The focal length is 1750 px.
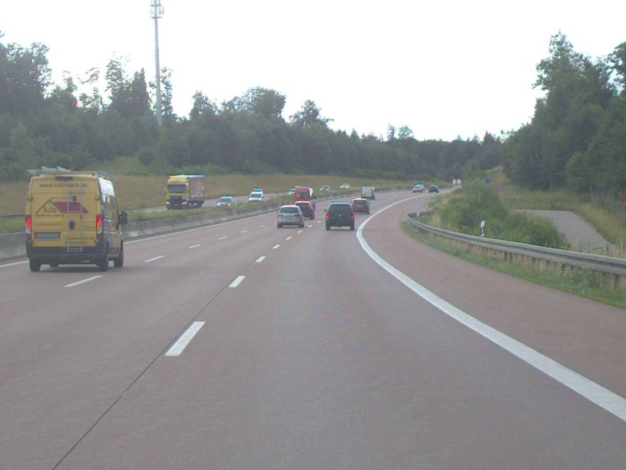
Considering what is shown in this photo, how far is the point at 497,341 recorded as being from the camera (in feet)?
69.7

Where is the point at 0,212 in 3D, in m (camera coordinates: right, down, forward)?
(-11.29, -0.81, 63.10)

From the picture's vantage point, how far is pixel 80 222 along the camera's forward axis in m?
42.9

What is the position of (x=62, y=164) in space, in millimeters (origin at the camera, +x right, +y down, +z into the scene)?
(-6184, -1714, 43013)

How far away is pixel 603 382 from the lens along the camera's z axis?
634 inches

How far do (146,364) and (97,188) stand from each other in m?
25.4

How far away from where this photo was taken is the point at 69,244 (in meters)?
42.9

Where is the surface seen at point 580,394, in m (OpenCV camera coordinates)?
(2.30, 1.36, 15.00)

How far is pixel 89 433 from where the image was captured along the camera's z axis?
12.3 meters

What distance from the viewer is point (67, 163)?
4321 centimetres

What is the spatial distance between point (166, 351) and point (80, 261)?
24.6 meters

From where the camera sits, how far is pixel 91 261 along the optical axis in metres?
43.9

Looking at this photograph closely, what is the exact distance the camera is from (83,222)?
4292 cm

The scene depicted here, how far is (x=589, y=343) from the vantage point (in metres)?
21.0
